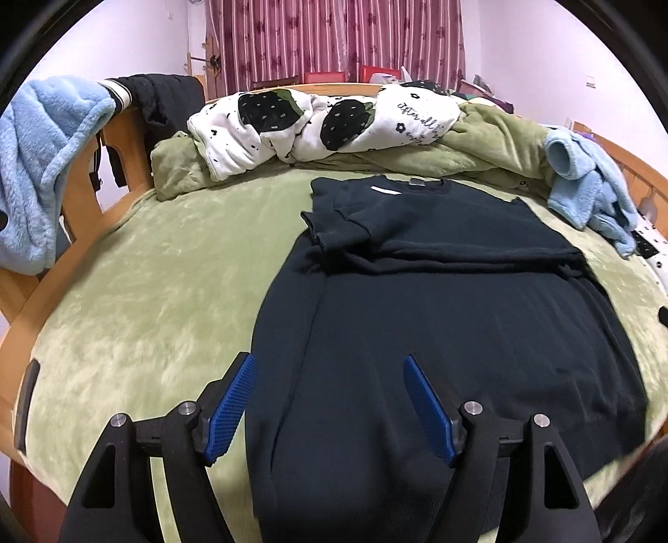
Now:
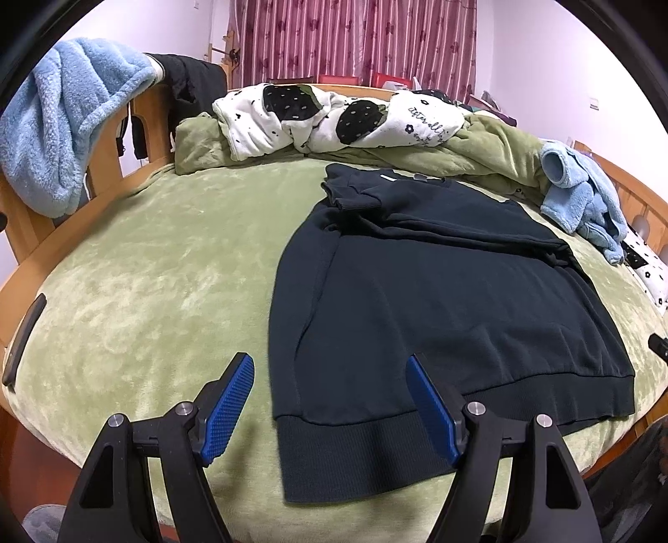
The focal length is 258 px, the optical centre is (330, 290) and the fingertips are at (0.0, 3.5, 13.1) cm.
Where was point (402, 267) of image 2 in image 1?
[396, 316]
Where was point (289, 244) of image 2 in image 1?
[268, 296]
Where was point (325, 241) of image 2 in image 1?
[308, 288]
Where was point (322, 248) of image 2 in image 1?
[304, 299]
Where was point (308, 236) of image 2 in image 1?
[289, 283]
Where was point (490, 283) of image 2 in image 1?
[498, 321]
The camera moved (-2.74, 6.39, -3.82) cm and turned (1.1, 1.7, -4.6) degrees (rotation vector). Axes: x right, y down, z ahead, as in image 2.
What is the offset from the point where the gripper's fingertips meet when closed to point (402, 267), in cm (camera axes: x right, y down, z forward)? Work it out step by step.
Match in image 1: (396, 316)
Lens distortion: small
Corrected for the turn = (396, 316) rotated by (-1.1, -1.7, 4.6) degrees = (386, 326)
Parallax in y = 326 − 267 = 59 px
Pixels from centre = 326 − 290 = 36 px
Depth = (focal length × move down − pixels from centre × move ahead) ÷ parallax = (258 × 6.39 − 36 × (-3.82)) ÷ 59 = (1648.62 − (-137.52)) ÷ 59 = 1786.14 ÷ 59 = 30.3 cm
Right of the camera ≈ 8.8 cm
Down from the camera ≈ -2.9 cm
Offset = (right, down, depth) − fingertips = (8.8, -2.9, 30.3) − (0.0, 3.5, 13.1) = (8.8, -6.4, 17.2) cm
Would closing now pinch that exact spot? no
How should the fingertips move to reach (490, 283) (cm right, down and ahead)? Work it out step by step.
Match in image 1: (498, 321)
Lens distortion: too large to triangulate
Estimated depth ≈ 28.6 cm
Right of the camera ≈ 20.7 cm
Down from the camera ≈ -0.9 cm
Offset = (right, down, depth) − fingertips = (20.7, -0.9, 28.6) − (0.0, 3.5, 13.1) = (20.7, -4.4, 15.5) cm
Would closing now pinch that exact spot? no
